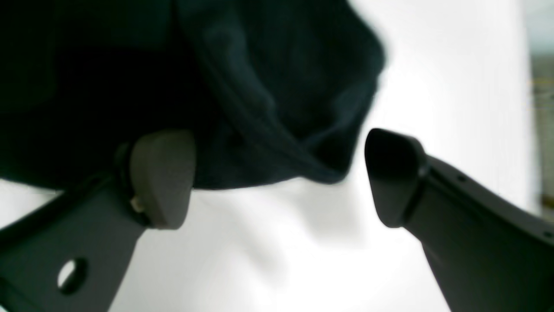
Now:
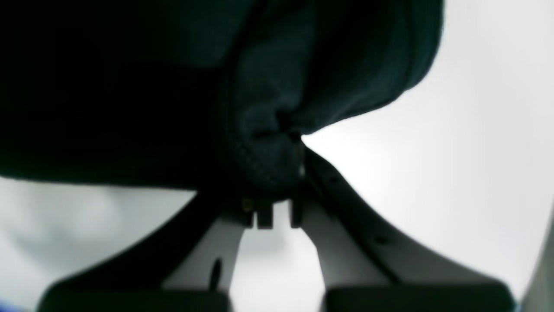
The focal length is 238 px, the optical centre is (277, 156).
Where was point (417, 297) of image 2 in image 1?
on the gripper
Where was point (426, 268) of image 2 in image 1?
on the gripper
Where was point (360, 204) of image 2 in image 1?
on the gripper
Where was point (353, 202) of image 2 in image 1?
on the gripper
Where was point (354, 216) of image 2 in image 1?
on the gripper
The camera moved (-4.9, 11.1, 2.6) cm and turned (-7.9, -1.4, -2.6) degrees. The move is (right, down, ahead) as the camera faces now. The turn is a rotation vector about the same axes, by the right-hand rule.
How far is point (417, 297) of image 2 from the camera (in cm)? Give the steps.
Match in image 1: it moves with the camera, so can't triangulate
Estimated depth ≈ 3.8 cm
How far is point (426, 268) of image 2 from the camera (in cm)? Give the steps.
Match in image 1: it moves with the camera, so can't triangulate
Estimated depth ≈ 4.9 cm
